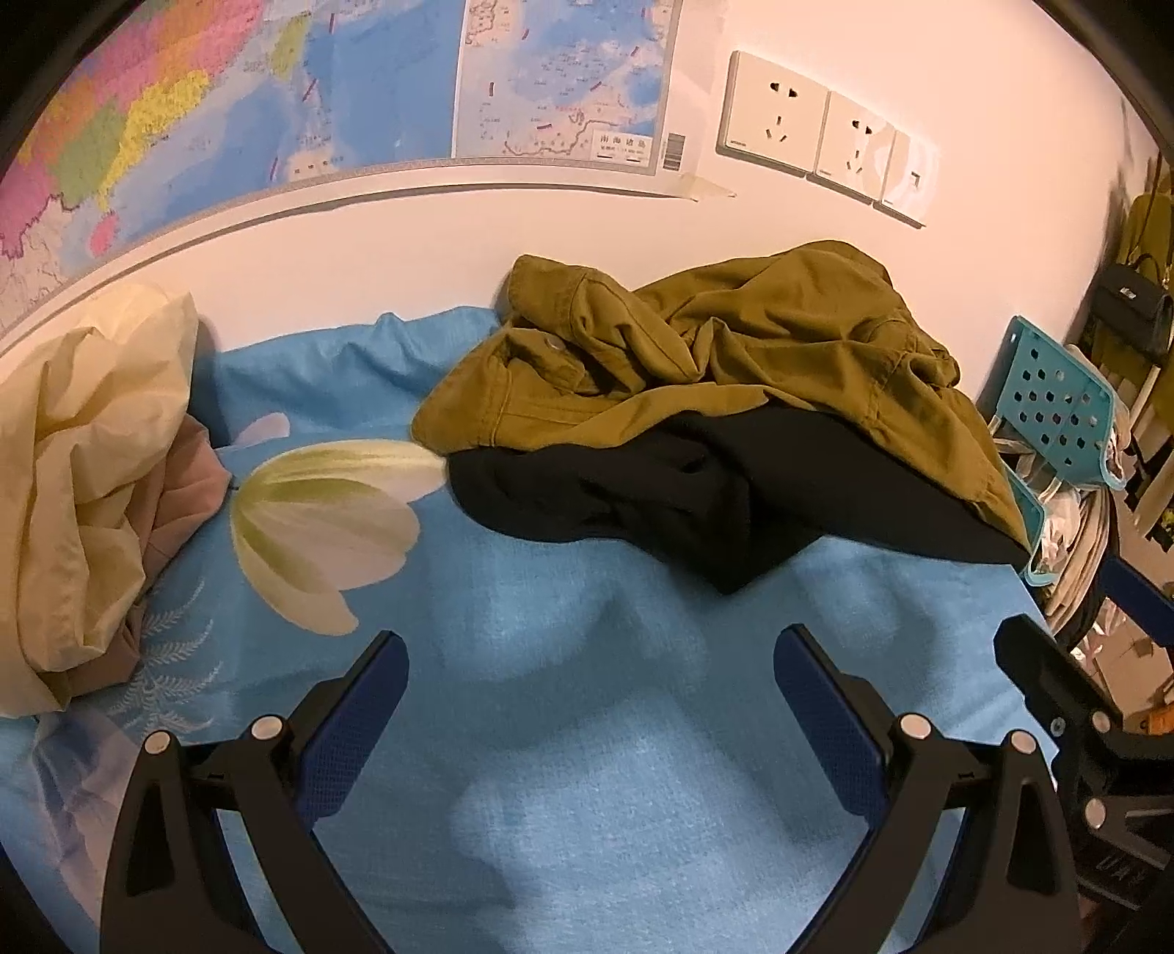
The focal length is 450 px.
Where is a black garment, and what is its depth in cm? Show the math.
Position in the image: (731, 494)
Opposite edges: (729, 415), (743, 585)
Span in the image = sqrt((743 - 729)**2 + (585 - 415)**2) = 171 px
Actual span ~ 8.1 cm
Distance = focal length * actual span / span in the image = 450 * 8.1 / 171 = 21.3 cm
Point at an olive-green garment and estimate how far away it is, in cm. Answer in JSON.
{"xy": [588, 362], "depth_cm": 24.4}
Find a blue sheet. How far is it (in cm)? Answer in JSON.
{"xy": [593, 766], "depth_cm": 14.8}
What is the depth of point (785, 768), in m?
0.149
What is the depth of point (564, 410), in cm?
22.2
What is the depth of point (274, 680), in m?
0.149
